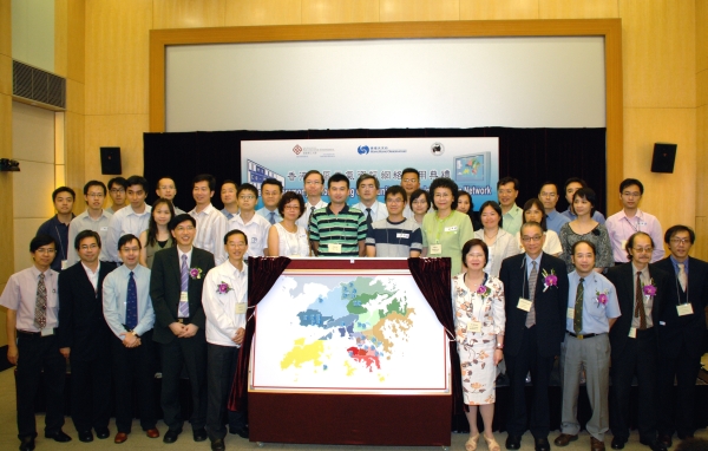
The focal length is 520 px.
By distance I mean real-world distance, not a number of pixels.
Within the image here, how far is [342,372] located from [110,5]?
6.64 m

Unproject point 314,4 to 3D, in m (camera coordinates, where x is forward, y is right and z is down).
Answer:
(7.20, -0.54, -3.04)

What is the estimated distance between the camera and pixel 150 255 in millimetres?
4270

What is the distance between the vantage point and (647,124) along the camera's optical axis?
704cm

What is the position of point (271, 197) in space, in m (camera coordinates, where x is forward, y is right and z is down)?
(4.73, -0.74, -0.25)

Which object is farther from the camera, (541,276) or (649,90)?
(649,90)

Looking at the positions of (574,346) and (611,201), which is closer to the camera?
(574,346)

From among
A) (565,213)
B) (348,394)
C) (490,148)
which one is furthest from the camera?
(490,148)

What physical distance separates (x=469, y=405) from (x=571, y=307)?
0.96 metres

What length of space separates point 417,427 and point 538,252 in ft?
4.64

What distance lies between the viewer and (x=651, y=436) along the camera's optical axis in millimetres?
3574

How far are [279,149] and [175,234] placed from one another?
11.7 ft

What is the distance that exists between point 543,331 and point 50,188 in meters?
6.45

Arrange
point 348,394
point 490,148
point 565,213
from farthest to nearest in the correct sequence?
point 490,148 → point 565,213 → point 348,394

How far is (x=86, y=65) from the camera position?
7.48 metres

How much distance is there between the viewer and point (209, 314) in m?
3.57

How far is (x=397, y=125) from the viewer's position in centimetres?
725

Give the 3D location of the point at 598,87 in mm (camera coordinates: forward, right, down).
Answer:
(7074, 3305, -1856)

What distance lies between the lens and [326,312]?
3.50 metres

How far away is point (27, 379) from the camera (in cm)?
363

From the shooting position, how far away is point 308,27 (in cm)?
714

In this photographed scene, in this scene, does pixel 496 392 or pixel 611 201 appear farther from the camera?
pixel 611 201

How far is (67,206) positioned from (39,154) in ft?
8.05
